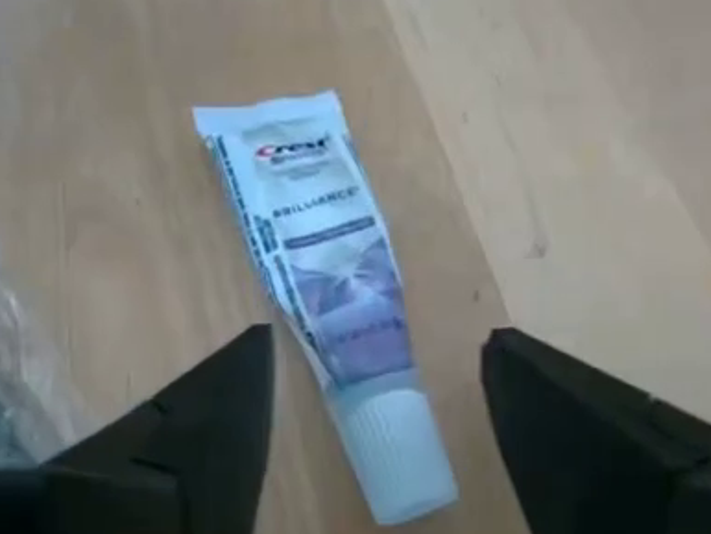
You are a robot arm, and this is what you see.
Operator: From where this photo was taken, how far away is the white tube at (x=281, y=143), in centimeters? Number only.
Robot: 14.0
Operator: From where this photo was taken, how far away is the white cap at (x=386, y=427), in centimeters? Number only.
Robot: 11.4
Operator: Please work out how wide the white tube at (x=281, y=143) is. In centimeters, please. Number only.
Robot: 2.5
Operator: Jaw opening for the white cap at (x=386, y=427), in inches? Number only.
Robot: 0.7
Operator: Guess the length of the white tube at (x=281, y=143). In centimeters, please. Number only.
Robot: 9.7
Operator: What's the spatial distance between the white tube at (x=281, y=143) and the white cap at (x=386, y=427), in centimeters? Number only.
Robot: 6.7
